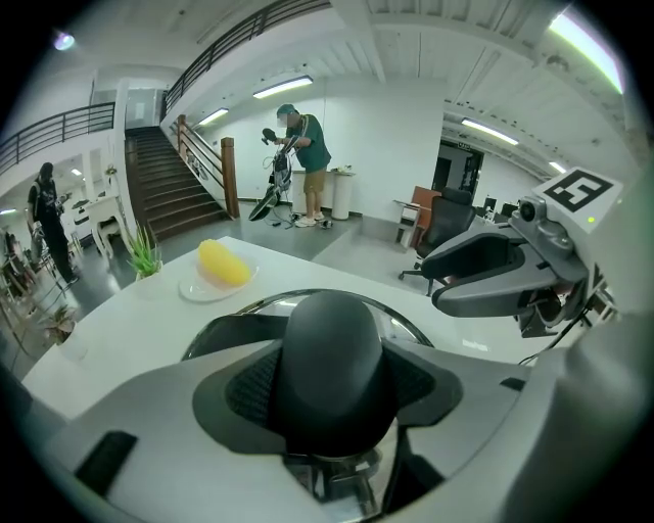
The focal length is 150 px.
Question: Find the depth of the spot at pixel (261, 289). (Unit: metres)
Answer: Along the camera's viewing axis, the spot at pixel (261, 289) is 0.247 m out.

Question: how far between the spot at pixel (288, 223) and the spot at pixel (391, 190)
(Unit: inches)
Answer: The Euclidean distance from the spot at pixel (288, 223) to the spot at pixel (391, 190) measures 69.8 in.

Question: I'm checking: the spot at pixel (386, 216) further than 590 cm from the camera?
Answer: no

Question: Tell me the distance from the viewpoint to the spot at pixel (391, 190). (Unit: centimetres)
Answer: The spot at pixel (391, 190) appears at a camera distance of 235.2 cm.

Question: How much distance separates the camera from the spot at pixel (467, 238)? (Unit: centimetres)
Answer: In camera coordinates, the spot at pixel (467, 238) has a depth of 13.0 cm.

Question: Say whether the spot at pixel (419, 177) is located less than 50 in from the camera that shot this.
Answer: no

